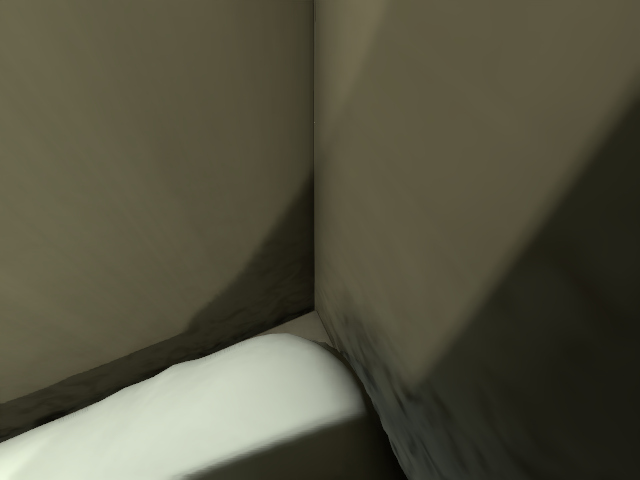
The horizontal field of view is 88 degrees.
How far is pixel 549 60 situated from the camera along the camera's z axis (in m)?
0.064

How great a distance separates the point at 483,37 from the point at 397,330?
14.8cm

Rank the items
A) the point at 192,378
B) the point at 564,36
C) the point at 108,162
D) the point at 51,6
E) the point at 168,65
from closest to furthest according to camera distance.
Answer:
the point at 564,36 < the point at 51,6 < the point at 168,65 < the point at 108,162 < the point at 192,378

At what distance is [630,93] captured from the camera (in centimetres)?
5.4

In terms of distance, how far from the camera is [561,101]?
0.065 meters

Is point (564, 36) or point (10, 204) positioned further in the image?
point (10, 204)

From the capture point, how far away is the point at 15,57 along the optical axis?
0.386ft

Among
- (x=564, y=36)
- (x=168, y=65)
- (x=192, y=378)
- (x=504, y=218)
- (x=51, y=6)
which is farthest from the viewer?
(x=192, y=378)

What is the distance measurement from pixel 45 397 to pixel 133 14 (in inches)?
14.07

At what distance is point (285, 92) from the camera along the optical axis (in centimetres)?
17.3

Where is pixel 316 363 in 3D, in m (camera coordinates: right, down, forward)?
(-0.002, 0.076, 0.204)

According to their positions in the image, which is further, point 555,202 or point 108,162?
point 108,162

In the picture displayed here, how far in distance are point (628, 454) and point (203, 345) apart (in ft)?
1.202

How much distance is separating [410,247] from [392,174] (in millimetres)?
32

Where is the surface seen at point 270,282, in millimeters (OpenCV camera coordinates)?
(-49, 42, 326)

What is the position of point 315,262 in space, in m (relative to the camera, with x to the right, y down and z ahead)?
(-0.004, 0.022, 0.328)

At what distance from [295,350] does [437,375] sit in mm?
88

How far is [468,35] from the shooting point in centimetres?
7.9

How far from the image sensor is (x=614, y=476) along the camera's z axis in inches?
3.28

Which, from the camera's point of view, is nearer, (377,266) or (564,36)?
(564,36)

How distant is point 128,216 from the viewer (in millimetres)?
192

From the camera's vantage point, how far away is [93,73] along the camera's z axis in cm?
13.1

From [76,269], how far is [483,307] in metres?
0.228
